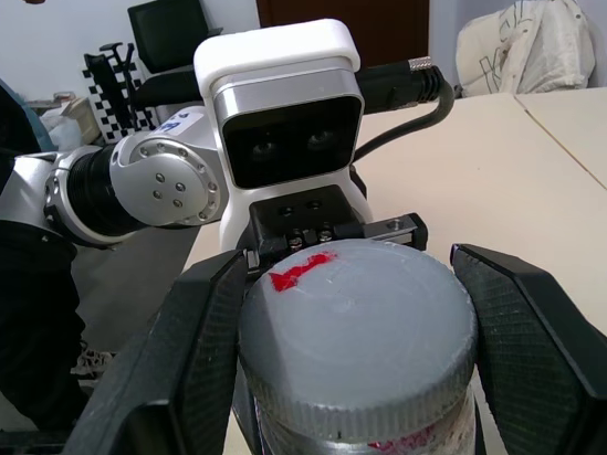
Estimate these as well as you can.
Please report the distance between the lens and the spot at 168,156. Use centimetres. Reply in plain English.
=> It's 22.9 centimetres away.
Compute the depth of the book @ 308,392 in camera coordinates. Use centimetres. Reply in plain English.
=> I don't see the book anywhere in the frame.
